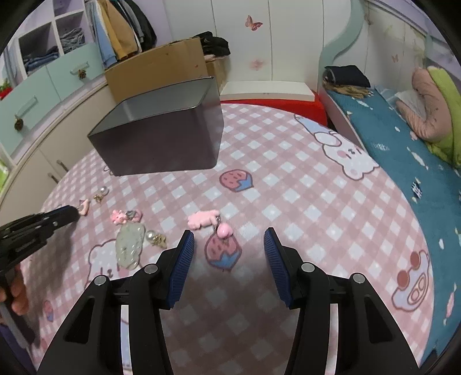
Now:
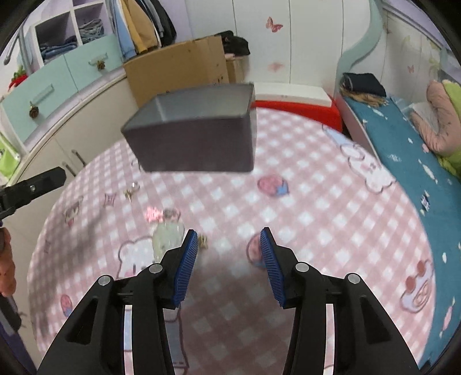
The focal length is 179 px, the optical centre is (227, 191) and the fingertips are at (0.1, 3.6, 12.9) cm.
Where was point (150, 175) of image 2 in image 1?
[119, 179]
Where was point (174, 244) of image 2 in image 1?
[135, 245]
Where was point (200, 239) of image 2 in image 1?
[158, 239]
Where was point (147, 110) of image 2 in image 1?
[115, 113]
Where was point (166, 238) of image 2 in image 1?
[127, 240]
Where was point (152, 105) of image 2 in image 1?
[120, 107]
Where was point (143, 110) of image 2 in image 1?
[111, 113]
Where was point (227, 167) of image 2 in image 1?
[190, 164]
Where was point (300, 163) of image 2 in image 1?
[268, 154]
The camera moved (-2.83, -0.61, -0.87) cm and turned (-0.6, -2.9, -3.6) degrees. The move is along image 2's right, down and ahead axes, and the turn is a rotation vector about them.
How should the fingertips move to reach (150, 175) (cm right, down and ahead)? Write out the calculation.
Same point in image 1: (119, 179)
Lens distortion: too large to triangulate
Estimated depth ≈ 21.1 cm
Right of the camera ≈ -9.7 cm
Down from the camera ≈ -2.1 cm
From the fingertips = (right, down, depth) − fingertips = (-9.7, -2.1, 21.1) − (0.1, 3.6, 12.9) = (-9.8, -5.7, 8.2) cm
Between the fingers? no
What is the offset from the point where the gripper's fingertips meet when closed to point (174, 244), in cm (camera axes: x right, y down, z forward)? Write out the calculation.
Same point in image 1: (135, 245)
Lens distortion: too large to triangulate
Estimated depth ≈ 14.1 cm
Right of the camera ≈ -4.5 cm
Down from the camera ≈ 4.4 cm
From the fingertips = (right, down, depth) − fingertips = (-4.5, 4.4, 14.1) − (0.1, 3.6, 12.9) = (-4.6, 0.8, 1.2) cm
Between the fingers? maybe
